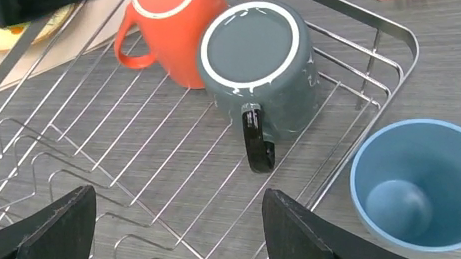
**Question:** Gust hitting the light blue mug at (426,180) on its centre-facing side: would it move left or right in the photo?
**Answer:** Right

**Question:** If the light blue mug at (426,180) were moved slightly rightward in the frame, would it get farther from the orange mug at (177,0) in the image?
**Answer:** Yes

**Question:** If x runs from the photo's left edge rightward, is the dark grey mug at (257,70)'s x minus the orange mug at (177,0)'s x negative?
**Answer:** No

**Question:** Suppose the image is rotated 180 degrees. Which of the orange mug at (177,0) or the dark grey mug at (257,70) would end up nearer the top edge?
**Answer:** The dark grey mug

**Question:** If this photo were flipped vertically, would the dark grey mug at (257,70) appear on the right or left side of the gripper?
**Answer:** Right

